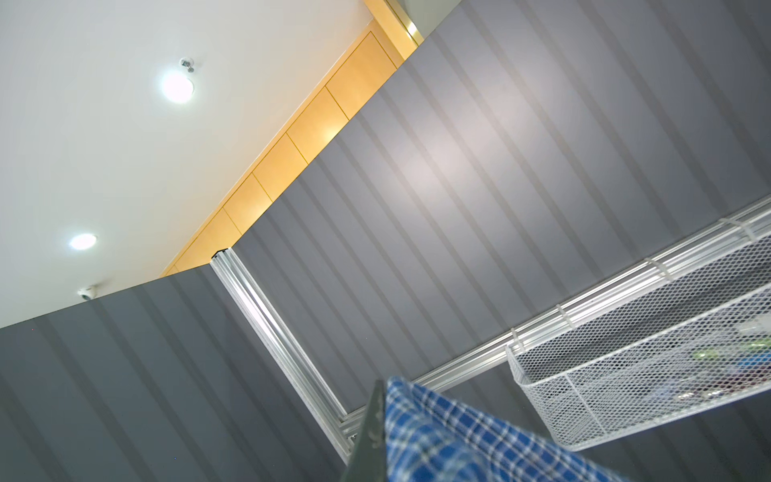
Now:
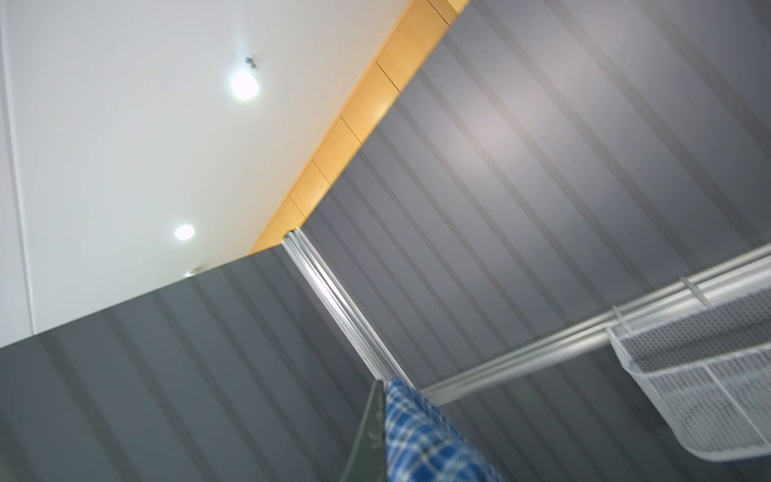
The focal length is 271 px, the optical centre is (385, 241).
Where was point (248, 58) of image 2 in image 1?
[186, 61]
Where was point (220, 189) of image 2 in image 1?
[137, 196]
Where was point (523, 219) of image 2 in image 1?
[443, 251]
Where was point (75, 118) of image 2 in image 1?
out of view
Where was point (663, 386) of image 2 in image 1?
[543, 394]
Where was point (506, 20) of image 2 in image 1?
[431, 86]
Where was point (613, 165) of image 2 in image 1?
[509, 213]
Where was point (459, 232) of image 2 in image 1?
[390, 261]
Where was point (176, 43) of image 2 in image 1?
[95, 31]
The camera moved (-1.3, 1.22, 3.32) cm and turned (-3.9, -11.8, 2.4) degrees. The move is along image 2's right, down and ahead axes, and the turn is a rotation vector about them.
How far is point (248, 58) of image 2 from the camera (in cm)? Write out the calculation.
In image 1: (186, 61)
Lens distortion: small, but non-square pixels can throw off triangulation
Estimated depth ≈ 143.8 cm
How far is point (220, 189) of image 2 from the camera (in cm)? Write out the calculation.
In image 1: (137, 196)
Lens distortion: small
Corrected for the turn = (137, 196) rotated by (3.9, 11.8, -2.4) degrees = (221, 193)
Parallax in y = 193 - 189 = 4 px, too small to triangulate
Estimated depth ≈ 208.8 cm
